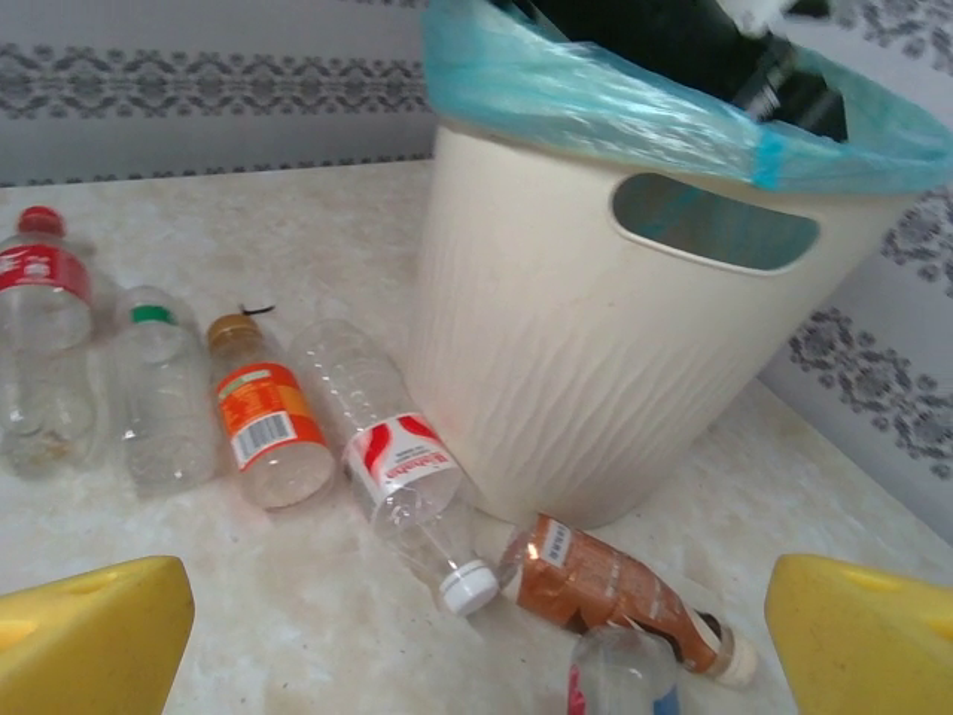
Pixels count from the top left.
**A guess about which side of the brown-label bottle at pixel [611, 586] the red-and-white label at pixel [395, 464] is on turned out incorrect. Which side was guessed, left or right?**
right

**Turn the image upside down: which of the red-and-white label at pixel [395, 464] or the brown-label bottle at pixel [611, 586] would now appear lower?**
the red-and-white label

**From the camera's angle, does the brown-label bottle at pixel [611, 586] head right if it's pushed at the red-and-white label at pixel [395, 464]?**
no

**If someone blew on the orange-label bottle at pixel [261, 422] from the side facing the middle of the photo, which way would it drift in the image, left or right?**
left

